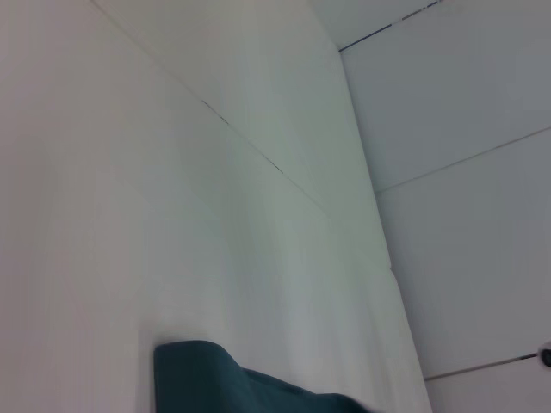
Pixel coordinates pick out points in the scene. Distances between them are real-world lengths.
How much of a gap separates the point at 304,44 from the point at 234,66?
41.2 centimetres

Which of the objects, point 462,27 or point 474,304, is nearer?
point 474,304

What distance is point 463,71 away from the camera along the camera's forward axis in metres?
1.105

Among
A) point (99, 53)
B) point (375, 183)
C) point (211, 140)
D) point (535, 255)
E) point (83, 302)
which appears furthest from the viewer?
point (375, 183)

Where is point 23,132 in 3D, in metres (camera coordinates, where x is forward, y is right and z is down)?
(0.299, -0.139, -0.044)

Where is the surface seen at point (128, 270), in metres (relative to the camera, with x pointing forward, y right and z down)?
(0.334, -0.089, 0.039)

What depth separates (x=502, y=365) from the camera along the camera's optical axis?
888 mm

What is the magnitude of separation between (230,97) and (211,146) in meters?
0.108

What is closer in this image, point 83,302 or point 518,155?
point 83,302

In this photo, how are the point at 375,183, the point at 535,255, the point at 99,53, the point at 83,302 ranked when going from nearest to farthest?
the point at 83,302 → the point at 99,53 → the point at 535,255 → the point at 375,183

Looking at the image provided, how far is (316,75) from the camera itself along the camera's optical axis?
39.80 inches

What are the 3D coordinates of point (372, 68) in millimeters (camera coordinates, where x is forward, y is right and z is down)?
(1232, 240, -332)

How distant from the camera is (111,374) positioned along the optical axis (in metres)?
0.292

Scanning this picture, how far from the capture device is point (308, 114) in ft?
2.828

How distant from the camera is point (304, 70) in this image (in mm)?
935

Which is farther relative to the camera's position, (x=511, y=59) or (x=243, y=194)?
(x=511, y=59)

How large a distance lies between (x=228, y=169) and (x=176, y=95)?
87 millimetres

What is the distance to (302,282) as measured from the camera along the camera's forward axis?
58.3 centimetres

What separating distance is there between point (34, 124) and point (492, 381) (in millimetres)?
842

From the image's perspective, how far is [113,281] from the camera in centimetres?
31.8

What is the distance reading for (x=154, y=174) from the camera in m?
0.398

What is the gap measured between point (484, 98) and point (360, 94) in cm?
27.8

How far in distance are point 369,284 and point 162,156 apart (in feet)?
1.660
